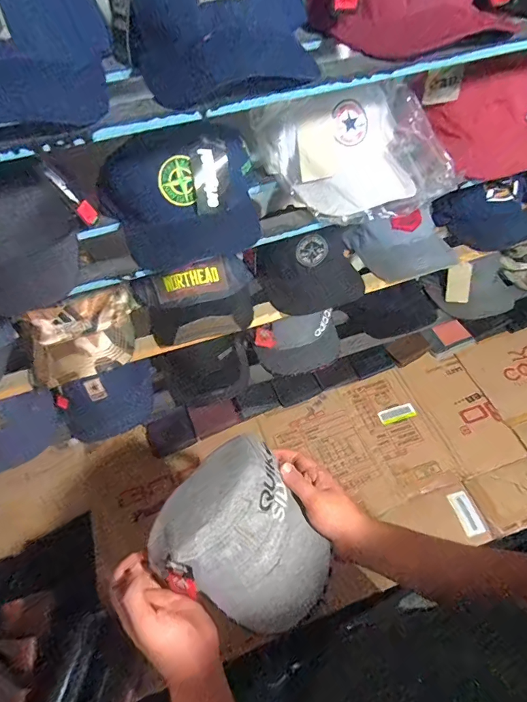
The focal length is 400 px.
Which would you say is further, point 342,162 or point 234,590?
point 342,162

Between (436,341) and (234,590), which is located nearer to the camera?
(234,590)

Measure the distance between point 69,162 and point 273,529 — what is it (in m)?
0.505

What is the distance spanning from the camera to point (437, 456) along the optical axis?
921 mm

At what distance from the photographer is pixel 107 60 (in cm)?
38.8

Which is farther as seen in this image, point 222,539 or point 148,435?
point 148,435

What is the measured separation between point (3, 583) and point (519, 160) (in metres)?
1.203

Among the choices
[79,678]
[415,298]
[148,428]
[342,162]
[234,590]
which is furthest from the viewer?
[148,428]

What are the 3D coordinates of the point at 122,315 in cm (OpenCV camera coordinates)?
(-23.3, -5.9, 65.6)

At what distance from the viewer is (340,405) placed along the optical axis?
1005 mm

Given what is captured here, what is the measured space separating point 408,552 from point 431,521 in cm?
45.3

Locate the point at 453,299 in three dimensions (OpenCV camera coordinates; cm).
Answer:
(42.4, -11.4, 88.1)

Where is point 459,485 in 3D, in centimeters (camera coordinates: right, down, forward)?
(43.6, 29.9, 88.1)

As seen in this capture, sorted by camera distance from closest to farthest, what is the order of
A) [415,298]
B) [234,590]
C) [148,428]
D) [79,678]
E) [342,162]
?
[234,590] < [342,162] < [79,678] < [415,298] < [148,428]

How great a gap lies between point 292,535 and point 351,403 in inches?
22.80

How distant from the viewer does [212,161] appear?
1.540ft

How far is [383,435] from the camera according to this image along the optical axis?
966 millimetres

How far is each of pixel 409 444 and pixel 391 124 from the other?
2.300 feet

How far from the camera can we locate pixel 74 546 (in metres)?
0.850

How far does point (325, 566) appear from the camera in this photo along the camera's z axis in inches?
18.13

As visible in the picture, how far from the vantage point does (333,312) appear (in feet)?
2.816

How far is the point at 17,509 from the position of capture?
111.2 cm

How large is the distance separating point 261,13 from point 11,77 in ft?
0.736
